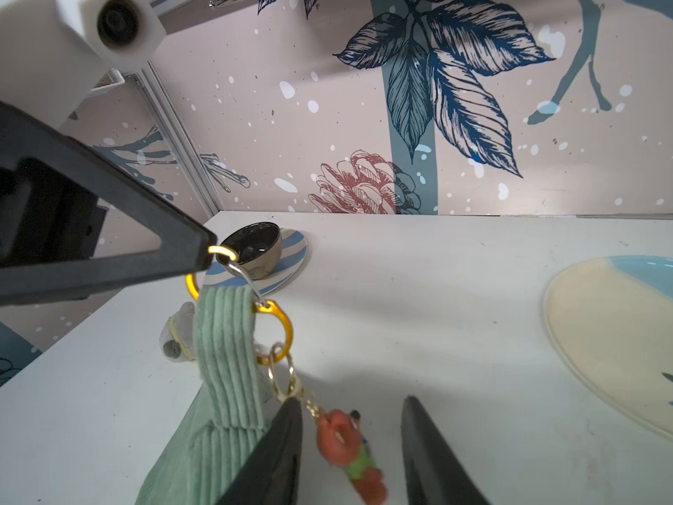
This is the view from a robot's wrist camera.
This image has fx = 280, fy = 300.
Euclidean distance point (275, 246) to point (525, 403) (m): 0.379
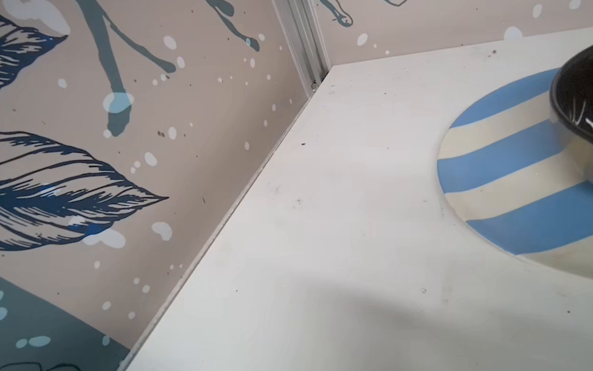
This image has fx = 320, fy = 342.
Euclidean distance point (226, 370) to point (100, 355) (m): 0.172
